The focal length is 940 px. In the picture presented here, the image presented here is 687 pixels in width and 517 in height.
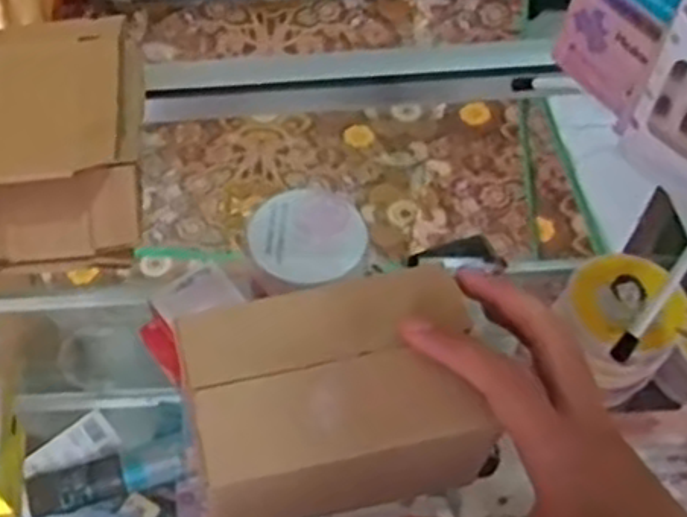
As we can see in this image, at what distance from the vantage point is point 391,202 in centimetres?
183.8

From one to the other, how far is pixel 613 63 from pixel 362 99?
19.6 centimetres

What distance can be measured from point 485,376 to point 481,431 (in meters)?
0.027

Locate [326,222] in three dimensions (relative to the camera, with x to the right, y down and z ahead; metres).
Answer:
(-0.014, -0.025, 0.675)

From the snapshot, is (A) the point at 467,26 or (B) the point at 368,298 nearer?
(B) the point at 368,298

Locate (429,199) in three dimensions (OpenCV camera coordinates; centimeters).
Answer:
(15.5, -11.1, 183.1)

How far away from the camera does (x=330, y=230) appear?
67.3 cm

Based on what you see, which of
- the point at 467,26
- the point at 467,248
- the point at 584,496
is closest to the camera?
the point at 584,496

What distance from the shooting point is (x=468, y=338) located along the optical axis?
0.411 meters

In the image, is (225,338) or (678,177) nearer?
(225,338)

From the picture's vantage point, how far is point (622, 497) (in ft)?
1.330

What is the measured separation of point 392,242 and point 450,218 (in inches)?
4.83

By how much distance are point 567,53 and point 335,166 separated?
1331mm

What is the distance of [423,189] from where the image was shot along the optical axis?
183.4cm

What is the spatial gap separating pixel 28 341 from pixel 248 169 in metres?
0.553

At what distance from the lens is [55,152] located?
1.625ft

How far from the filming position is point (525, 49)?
62.5cm

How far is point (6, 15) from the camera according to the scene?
1.420m

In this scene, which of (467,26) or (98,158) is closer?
(98,158)

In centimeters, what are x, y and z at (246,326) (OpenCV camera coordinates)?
(-4.4, 3.0, 41.8)

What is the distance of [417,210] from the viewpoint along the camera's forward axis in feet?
5.992

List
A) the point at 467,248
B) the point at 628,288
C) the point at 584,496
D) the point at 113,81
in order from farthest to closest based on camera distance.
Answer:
the point at 467,248
the point at 628,288
the point at 113,81
the point at 584,496

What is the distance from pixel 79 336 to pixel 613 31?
4.079ft
